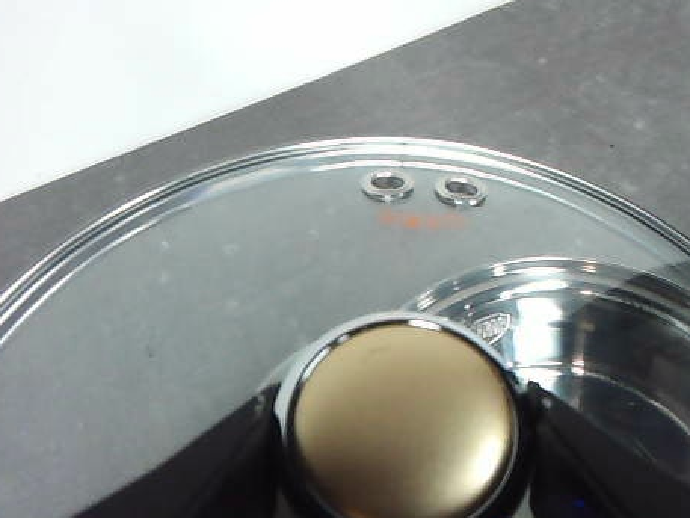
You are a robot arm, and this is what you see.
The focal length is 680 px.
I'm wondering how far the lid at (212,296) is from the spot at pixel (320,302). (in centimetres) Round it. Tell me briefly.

They're about 3 centimeters apart.

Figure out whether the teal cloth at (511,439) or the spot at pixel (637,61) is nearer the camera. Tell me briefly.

I don't see the teal cloth anywhere in the frame.

